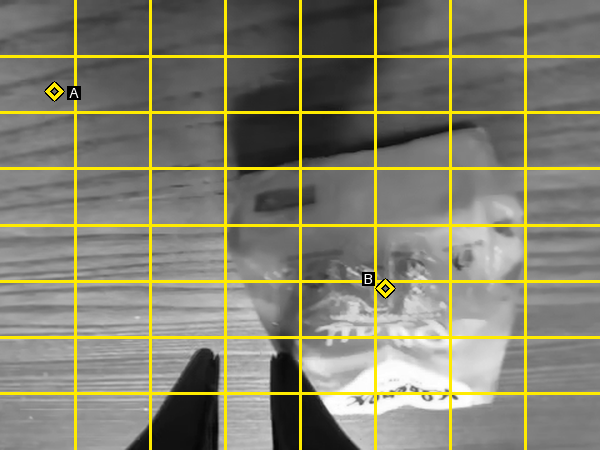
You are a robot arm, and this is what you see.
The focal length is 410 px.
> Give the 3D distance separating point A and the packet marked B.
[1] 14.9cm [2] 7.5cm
[2] 7.5cm
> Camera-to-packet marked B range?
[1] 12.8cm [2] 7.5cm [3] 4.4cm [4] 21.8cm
[2] 7.5cm
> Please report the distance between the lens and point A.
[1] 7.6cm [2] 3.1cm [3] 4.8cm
[1] 7.6cm
